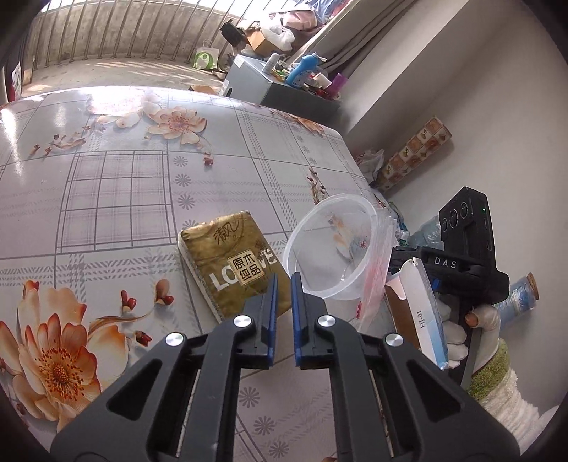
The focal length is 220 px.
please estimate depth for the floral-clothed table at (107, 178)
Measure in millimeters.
About 132 mm
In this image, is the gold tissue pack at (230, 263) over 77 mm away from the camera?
Yes
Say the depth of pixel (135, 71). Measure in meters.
About 1.021 m
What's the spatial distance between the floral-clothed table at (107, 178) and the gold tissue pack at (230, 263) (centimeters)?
About 13.1 cm
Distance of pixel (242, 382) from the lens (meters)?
About 0.111 m
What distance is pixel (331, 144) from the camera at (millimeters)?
About 393 mm
